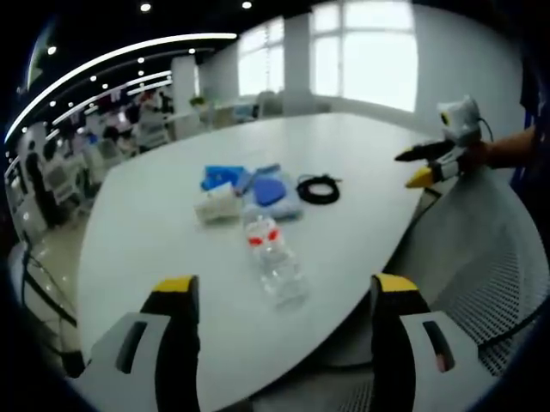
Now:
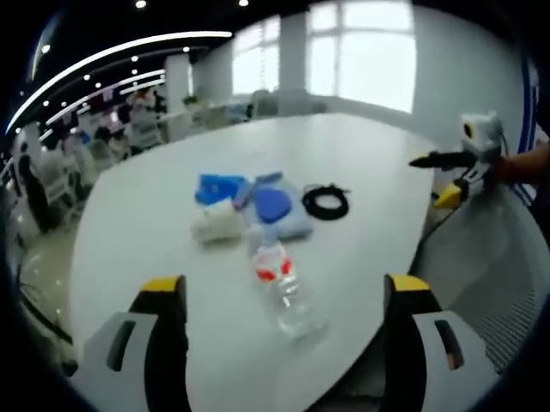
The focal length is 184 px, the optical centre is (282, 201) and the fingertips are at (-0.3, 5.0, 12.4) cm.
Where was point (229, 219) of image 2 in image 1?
[229, 201]
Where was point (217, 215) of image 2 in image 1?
[220, 197]
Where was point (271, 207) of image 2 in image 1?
[268, 193]
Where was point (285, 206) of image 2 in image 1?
[281, 192]
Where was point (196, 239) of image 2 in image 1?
[200, 218]
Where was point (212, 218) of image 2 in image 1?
[215, 200]
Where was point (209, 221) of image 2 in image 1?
[212, 203]
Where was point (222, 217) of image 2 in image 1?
[223, 200]
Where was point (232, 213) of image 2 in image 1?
[233, 197]
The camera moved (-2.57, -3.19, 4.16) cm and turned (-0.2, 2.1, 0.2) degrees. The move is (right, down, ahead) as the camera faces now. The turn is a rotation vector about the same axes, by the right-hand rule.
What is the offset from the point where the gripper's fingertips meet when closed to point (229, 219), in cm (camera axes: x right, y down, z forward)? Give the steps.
Same point in image 1: (229, 201)
Lens distortion: too large to triangulate
Depth by eye ≈ 28.1 cm
Right of the camera ≈ -8.5 cm
Down from the camera ≈ 2.9 cm
Offset = (right, down, depth) - fingertips = (-8.5, 2.9, 28.1) - (-0.3, 5.0, 12.4) = (-8.2, -2.1, 15.7) cm
Between the fingers? no
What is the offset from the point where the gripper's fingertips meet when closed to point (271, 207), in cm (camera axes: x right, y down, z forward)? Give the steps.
Same point in image 1: (268, 193)
Lens distortion: small
Without the rotation = (268, 193) rotated by (0.2, -2.1, -0.2) degrees = (261, 192)
Parallax in y = 192 - 207 = -15 px
Pixels from centre = 192 - 201 = -9 px
Depth = (focal length × move down - pixels from centre × move ahead) / parallax = (184 × (-3.19) - (-9) × 4.16) / (-15) = (-586.96 - (-37.44)) / (-15) = -549.52 / (-15) = 36.6 cm
Right of the camera = (x - centre x) × depth / focal length = (271 - 282) × 36.6 / 184 = -2.2 cm
Down from the camera = (y - centre y) × depth / focal length = (207 - 201) × 36.6 / 184 = 1.2 cm
Offset = (right, down, depth) - fingertips = (-2.2, 1.2, 36.6) - (-0.3, 5.0, 12.4) = (-1.9, -3.8, 24.2) cm
Between the fingers? no
